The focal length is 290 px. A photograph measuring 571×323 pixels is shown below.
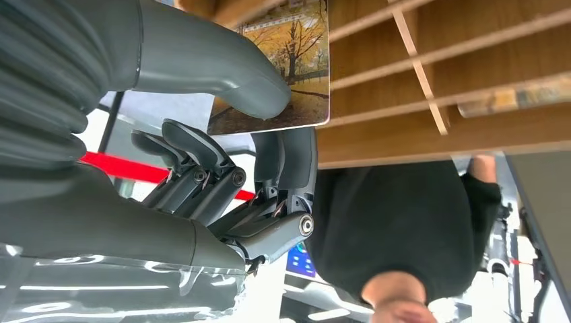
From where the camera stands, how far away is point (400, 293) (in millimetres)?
624

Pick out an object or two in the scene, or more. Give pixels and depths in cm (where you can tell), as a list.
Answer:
- card [289, 60]
- wooden slotted organizer [437, 88]: 14.0 cm

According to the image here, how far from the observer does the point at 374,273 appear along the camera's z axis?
2.198 ft

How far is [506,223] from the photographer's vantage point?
1839 millimetres
